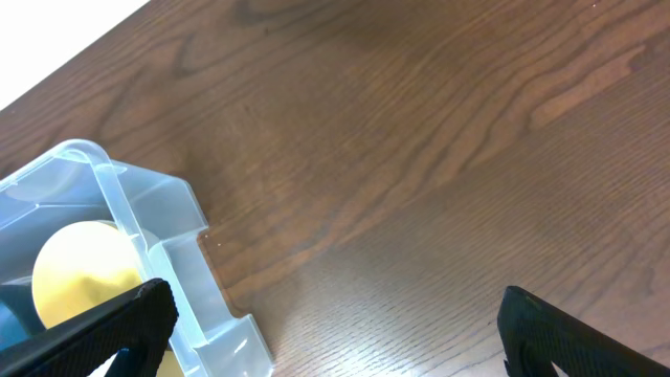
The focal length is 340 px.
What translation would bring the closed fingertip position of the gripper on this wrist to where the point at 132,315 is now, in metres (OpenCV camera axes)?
(-0.042, -0.008, -0.024)

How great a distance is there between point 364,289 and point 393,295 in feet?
0.09

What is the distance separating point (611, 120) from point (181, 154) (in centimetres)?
43.3

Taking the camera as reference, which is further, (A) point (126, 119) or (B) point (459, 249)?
(A) point (126, 119)

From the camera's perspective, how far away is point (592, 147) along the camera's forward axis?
1.028ft

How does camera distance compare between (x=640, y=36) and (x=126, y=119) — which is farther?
(x=126, y=119)

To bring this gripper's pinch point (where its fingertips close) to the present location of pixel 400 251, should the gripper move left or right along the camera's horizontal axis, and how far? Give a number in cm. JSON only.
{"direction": "right", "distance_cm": 6.8}

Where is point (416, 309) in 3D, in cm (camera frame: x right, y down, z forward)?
(8.3, 12.1, 33.4)

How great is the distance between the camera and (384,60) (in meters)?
0.34

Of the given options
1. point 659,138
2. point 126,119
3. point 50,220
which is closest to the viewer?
point 659,138

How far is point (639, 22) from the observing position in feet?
1.02

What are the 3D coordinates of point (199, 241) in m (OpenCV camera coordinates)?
(-0.145, 0.060, 0.372)

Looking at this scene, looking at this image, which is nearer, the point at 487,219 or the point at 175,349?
the point at 175,349

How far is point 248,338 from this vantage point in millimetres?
337

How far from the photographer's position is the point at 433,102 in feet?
1.10

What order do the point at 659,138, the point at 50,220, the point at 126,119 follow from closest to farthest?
the point at 659,138 → the point at 50,220 → the point at 126,119

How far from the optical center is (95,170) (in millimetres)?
243

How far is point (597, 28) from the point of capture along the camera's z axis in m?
0.32

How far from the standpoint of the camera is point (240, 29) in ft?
1.22

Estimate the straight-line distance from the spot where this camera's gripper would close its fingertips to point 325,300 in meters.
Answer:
0.27

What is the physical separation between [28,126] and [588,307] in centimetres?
64.2

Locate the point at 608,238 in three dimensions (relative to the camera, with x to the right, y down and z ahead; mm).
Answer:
(255, 47, 309)

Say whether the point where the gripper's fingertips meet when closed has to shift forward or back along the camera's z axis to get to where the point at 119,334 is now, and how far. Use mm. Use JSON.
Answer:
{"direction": "back", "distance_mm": 28}

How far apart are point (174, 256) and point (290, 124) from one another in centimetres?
17.3

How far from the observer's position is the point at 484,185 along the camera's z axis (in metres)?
0.33

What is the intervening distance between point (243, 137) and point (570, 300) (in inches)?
14.11

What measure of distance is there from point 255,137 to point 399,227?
17.7 cm
